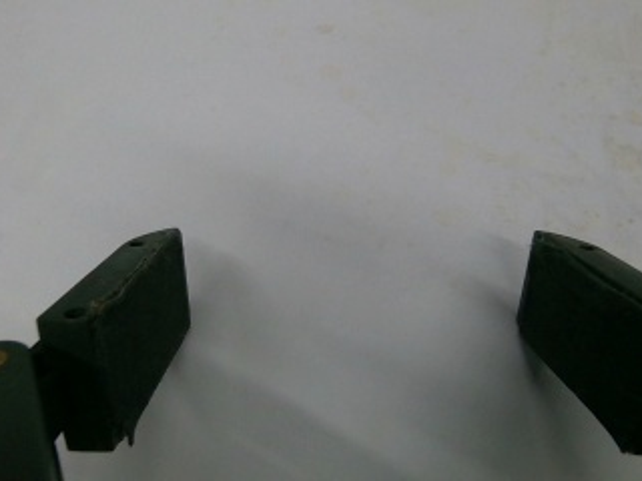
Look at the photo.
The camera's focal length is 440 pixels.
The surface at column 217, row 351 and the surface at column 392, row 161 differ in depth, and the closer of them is the surface at column 217, row 351.
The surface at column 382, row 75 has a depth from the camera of 0.147 m.
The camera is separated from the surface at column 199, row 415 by 0.105 m.
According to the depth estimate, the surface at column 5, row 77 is 0.145 m from the camera.
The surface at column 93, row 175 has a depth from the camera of 0.130 m.
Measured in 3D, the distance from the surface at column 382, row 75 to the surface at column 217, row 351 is 0.103 m.
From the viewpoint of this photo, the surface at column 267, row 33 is 0.155 m away.
